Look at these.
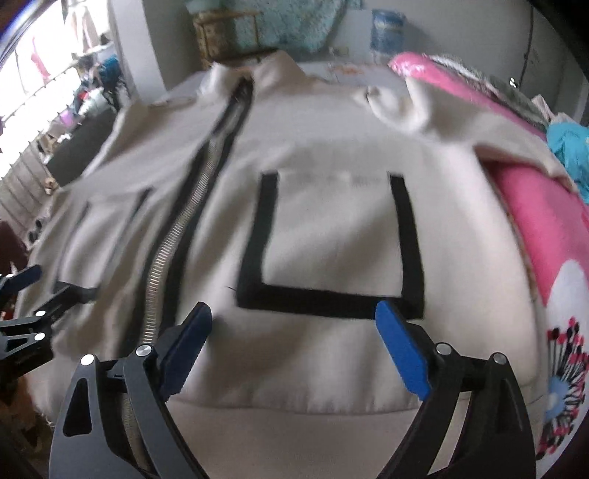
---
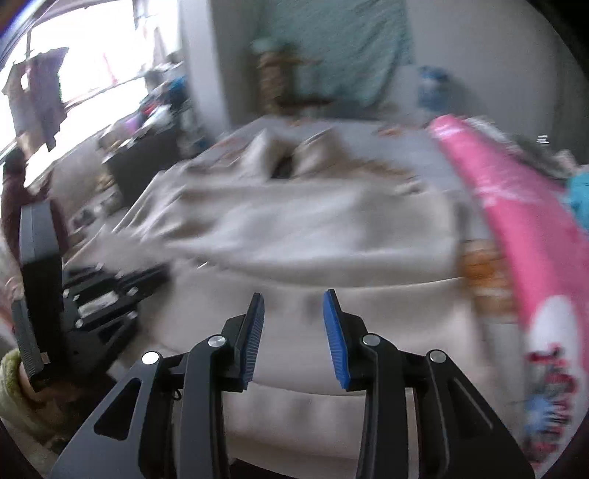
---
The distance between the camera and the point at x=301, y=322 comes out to 174 millimetres.
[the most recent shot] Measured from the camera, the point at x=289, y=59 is 1291 millimetres away.
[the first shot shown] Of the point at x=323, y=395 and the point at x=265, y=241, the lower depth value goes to the point at x=323, y=395.
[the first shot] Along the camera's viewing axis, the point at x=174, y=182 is 197 millimetres out.
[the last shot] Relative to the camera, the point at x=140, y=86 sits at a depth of 1718 millimetres.
